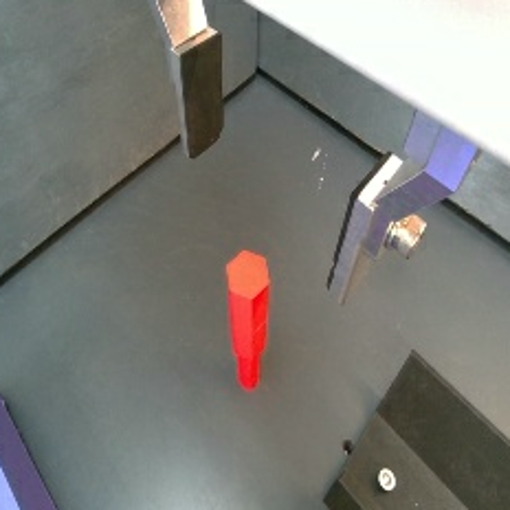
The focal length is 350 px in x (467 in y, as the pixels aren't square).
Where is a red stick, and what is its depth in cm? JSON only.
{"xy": [247, 273], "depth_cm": 17.1}
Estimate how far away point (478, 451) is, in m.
0.20
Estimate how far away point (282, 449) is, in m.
0.23
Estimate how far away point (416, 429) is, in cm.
21.9
